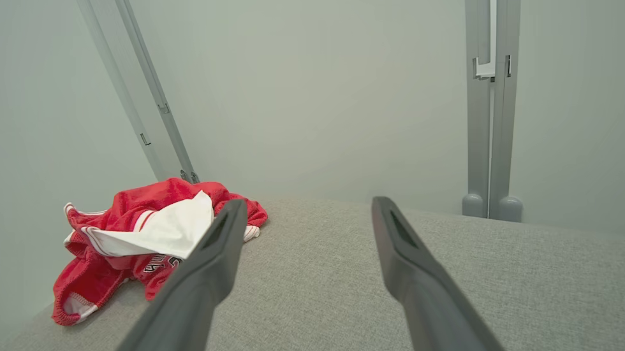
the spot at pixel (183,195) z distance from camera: 42.5 cm
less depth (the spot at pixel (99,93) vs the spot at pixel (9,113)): The spot at pixel (9,113)
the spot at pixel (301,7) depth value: 67.6 cm
